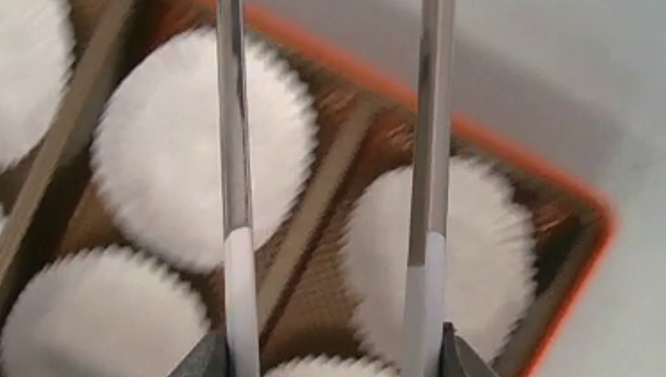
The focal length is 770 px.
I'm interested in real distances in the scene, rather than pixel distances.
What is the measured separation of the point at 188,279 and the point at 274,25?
0.379 ft

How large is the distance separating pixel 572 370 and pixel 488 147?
0.116 metres

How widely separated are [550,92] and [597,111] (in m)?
0.022

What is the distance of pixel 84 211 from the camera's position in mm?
342

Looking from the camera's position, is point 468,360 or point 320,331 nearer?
point 468,360

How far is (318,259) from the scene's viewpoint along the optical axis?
330mm

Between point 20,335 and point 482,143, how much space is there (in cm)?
21.6

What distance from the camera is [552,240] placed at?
313 millimetres

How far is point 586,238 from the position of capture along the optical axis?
0.978ft

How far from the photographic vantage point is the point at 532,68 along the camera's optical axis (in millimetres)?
345

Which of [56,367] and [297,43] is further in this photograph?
[56,367]

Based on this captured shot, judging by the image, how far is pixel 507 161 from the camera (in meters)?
0.310

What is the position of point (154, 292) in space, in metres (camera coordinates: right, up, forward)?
(-0.078, -0.046, 0.337)

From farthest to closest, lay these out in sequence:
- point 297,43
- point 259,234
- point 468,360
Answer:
point 259,234
point 297,43
point 468,360

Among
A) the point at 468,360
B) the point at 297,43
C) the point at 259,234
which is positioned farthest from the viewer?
the point at 259,234

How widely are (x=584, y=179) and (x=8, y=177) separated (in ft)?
0.849

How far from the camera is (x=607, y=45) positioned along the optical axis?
13.49 inches

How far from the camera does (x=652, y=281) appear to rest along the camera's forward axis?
0.343 m

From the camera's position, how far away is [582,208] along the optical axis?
0.972 feet

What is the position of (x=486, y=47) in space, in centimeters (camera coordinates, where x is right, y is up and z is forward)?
(6.8, 6.1, 34.6)

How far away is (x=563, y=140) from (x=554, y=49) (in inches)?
1.58

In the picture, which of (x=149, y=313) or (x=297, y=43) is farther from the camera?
(x=149, y=313)

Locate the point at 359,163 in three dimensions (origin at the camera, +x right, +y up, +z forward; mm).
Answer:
(11, 10, 325)
